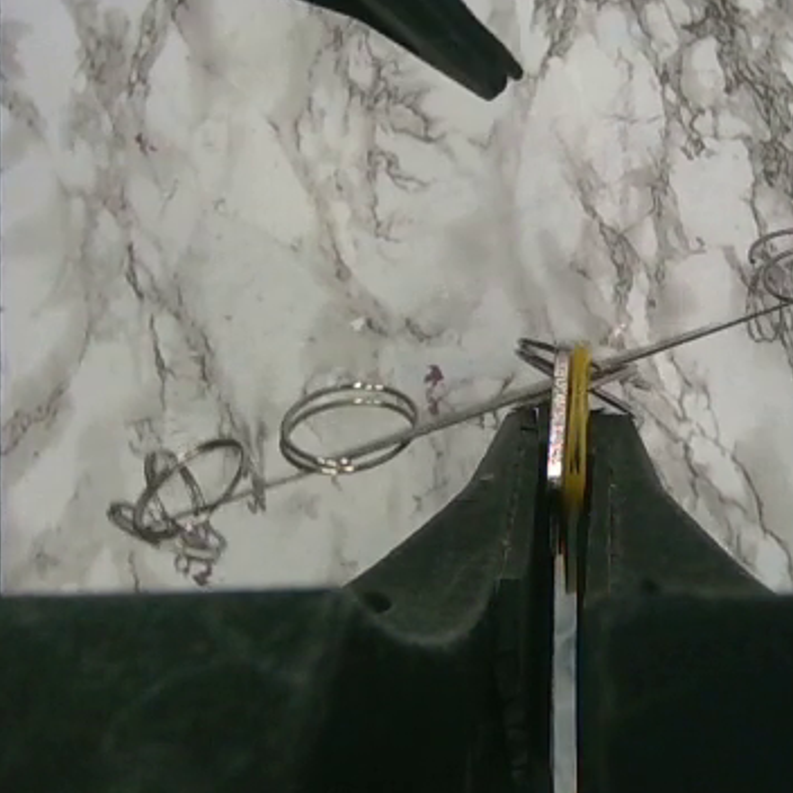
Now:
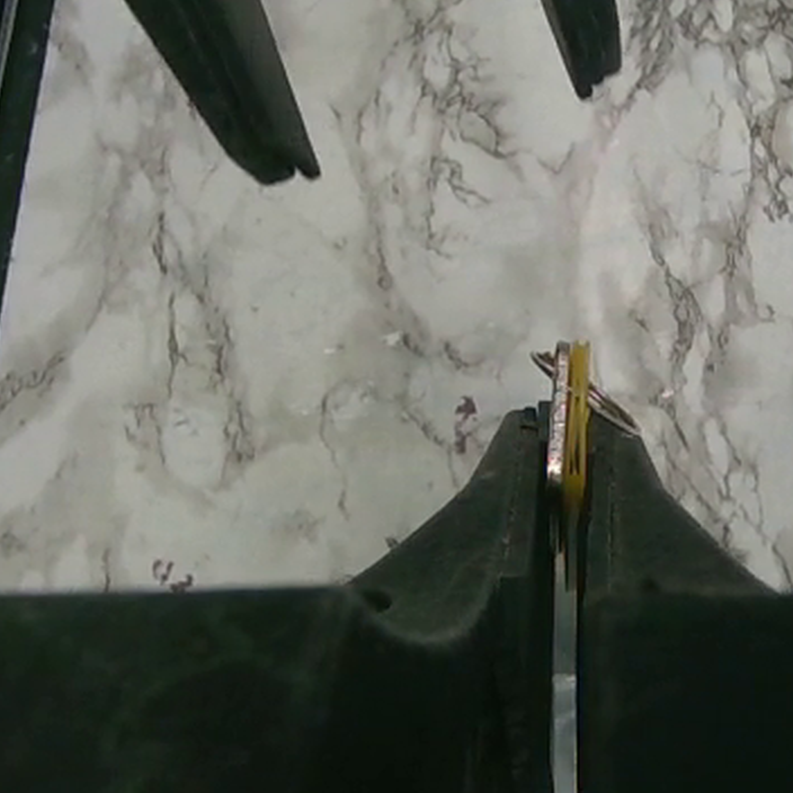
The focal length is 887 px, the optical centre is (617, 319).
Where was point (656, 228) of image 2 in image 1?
[584, 183]
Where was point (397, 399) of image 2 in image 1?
[370, 378]
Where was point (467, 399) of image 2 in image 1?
[433, 368]
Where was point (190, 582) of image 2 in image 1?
[210, 570]
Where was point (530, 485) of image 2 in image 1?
on the gripper
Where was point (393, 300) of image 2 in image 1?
[352, 289]
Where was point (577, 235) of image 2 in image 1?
[512, 202]
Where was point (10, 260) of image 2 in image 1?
out of view
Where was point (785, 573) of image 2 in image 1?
[745, 478]
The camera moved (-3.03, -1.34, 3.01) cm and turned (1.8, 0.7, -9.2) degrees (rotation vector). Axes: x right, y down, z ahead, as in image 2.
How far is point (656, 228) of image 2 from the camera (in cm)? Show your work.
Same point in image 1: (584, 183)
Lens distortion: small
Corrected for the turn = (584, 183) rotated by (-1.8, -0.7, 9.2) degrees = (593, 207)
Shift in x = 593 - 656 = -63 px
Pixels from centre = 593 - 617 = -24 px
Depth = (focal length * move right - pixels from centre * move ahead) / shift = (887 * (-3.03) - (-24) * 3.01) / (-63) = (-2687.61 - (-72.24)) / (-63) = -2615.37 / (-63) = 41.5 cm
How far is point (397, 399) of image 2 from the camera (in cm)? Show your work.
Same point in image 1: (370, 378)
Lens distortion: small
Corrected for the turn = (370, 378) rotated by (-1.8, -0.7, 9.2) degrees = (349, 365)
Shift in x = 349 - 397 = -48 px
Pixels from centre = 349 - 617 = -268 px
Depth = (focal length * move right - pixels from centre * move ahead) / shift = (887 * (-3.03) - (-268) * 3.01) / (-48) = (-2687.61 - (-806.68)) / (-48) = -1880.93 / (-48) = 39.2 cm
